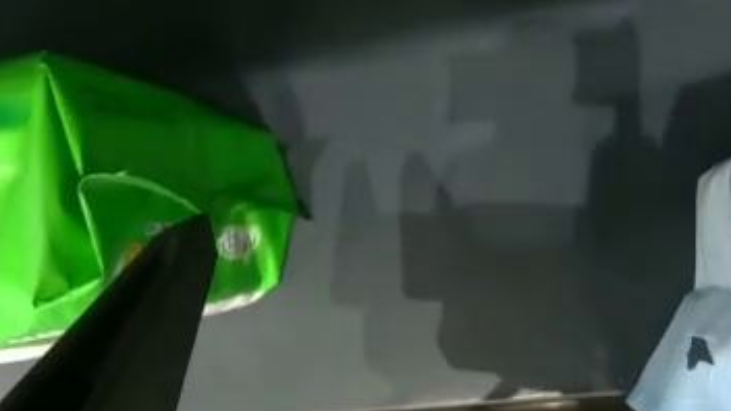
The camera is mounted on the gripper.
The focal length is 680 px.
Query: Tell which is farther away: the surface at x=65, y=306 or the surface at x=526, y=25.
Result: surface at x=526, y=25
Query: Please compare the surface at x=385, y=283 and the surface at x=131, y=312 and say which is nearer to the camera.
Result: surface at x=131, y=312
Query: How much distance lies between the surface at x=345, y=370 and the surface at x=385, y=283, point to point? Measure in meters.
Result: 0.033
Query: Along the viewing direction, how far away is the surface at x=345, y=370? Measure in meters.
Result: 0.231
